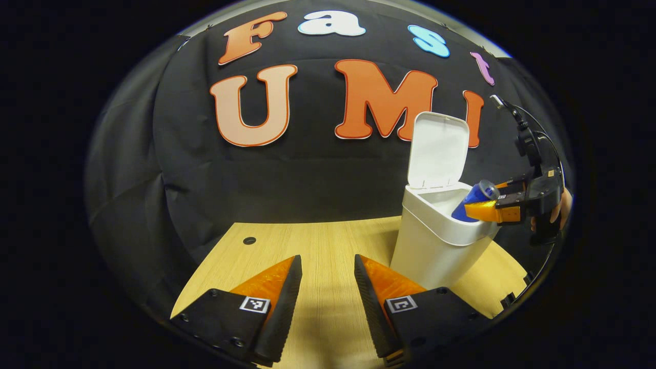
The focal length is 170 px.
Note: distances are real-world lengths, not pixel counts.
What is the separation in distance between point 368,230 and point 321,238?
0.18 meters

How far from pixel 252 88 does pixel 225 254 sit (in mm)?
613

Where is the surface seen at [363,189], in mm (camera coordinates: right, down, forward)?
(125, 5, 568)

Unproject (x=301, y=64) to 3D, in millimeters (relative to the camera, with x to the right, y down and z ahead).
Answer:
(-79, -416, 351)

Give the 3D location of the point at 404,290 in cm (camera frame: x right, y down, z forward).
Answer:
(4.8, 7.3, 7.6)

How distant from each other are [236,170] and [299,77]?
39.8 centimetres

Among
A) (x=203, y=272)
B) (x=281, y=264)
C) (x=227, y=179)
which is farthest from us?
(x=227, y=179)

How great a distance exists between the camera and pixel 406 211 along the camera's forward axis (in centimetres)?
33.2

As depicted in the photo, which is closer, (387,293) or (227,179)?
(387,293)

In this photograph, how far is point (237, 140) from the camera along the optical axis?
44.8 centimetres

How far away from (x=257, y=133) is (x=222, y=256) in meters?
0.47

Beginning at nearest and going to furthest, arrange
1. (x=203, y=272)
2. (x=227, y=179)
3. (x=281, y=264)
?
(x=281, y=264), (x=203, y=272), (x=227, y=179)

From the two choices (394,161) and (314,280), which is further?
(394,161)

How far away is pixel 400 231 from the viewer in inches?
14.44

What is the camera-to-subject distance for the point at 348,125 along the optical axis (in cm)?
45.9

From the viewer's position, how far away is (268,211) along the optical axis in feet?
1.92

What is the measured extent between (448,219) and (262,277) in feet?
0.81

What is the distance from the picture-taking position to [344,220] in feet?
2.06

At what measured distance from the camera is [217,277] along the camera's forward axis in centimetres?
33.1

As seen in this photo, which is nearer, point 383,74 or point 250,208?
point 383,74

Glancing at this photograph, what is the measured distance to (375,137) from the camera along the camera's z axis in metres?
0.48

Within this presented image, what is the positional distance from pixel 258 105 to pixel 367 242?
2.029 feet

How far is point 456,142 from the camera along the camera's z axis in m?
0.31
